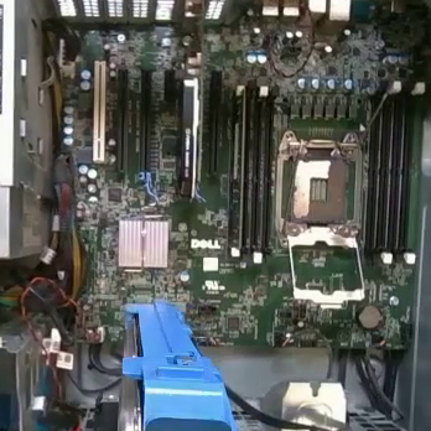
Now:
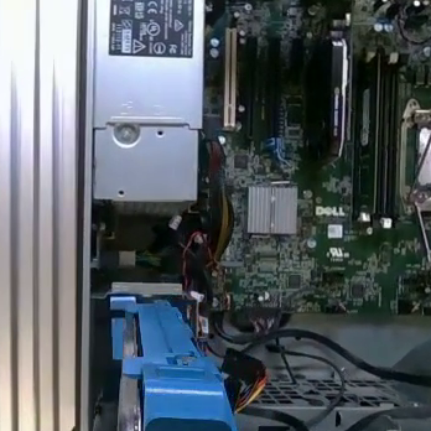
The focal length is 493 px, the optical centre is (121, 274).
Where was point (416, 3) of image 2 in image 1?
[289, 34]
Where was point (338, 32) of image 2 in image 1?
[195, 70]
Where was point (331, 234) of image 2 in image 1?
[206, 267]
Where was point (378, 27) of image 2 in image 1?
[251, 59]
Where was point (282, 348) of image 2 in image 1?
hidden
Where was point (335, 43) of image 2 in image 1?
[186, 83]
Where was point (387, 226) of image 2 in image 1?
[257, 260]
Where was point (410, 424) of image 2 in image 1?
out of view
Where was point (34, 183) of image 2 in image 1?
out of view
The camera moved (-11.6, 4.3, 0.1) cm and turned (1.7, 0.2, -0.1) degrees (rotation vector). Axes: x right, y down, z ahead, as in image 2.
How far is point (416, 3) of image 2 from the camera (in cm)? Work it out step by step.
In image 1: (289, 34)
Lens distortion: too large to triangulate
Estimated depth: about 42.7 cm
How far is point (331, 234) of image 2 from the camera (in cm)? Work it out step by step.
In image 1: (206, 267)
Lens distortion: small
With the camera's turn undone = (206, 267) rotated by (-1.7, -0.2, 0.1) degrees = (204, 282)
Disparity in x = 204 - 331 = -127 px
Pixels from centre = 204 - 121 = 83 px
Depth = (focal length * move right - pixels from centre * move ahead) / disparity = (493 * (-11.6) - 83 * 0.1) / (-127) = (-5718.8 - 8.3) / (-127) = -5727.1 / (-127) = 45.1 cm
